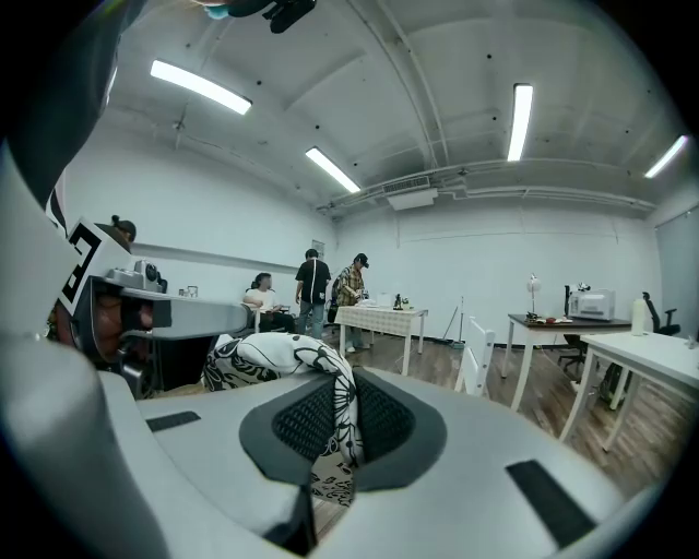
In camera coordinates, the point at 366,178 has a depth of 328.7 cm.
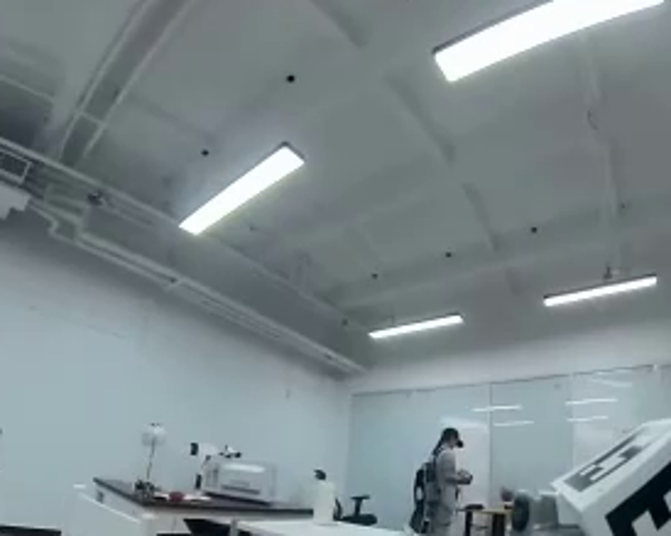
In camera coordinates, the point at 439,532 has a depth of 349.6 cm.
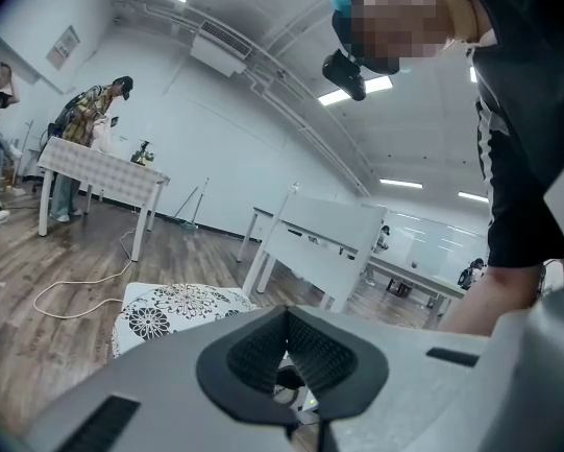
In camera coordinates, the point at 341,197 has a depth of 533.1 cm.
